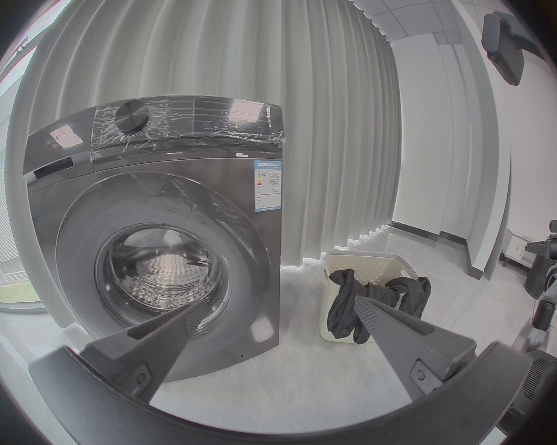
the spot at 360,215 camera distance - 145.8 centimetres
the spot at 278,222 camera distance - 38.1 centimetres
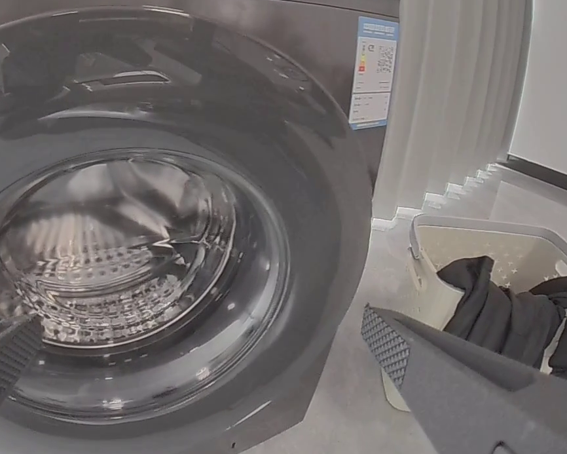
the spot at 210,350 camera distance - 39.2 centimetres
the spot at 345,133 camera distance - 28.8 centimetres
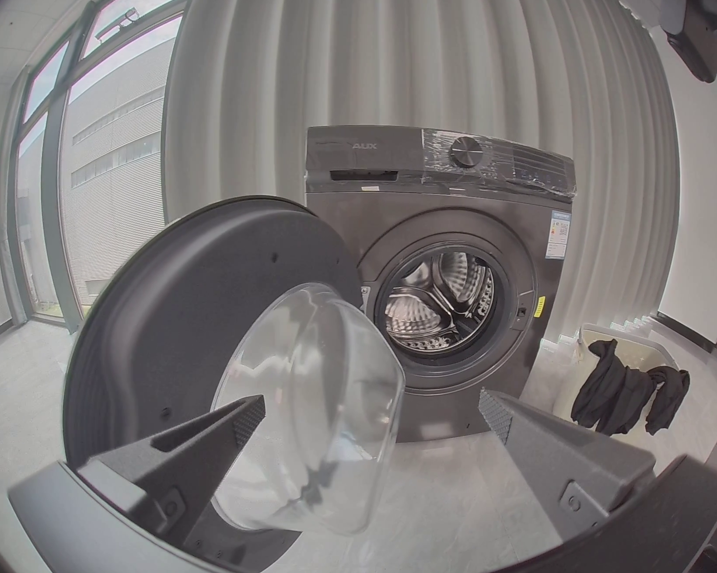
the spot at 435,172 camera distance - 36.7 centimetres
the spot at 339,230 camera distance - 41.7 centimetres
